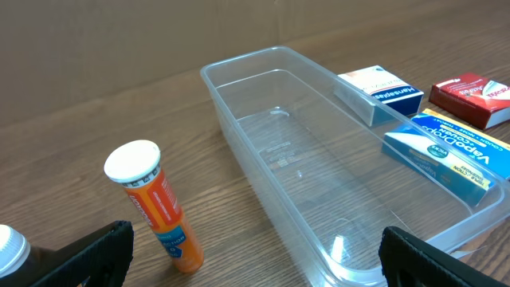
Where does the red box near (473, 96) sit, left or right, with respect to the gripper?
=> Going by the photo, right.
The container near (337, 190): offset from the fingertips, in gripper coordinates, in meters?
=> Shift 0.091 m to the right, 0.101 m down and 0.168 m forward.
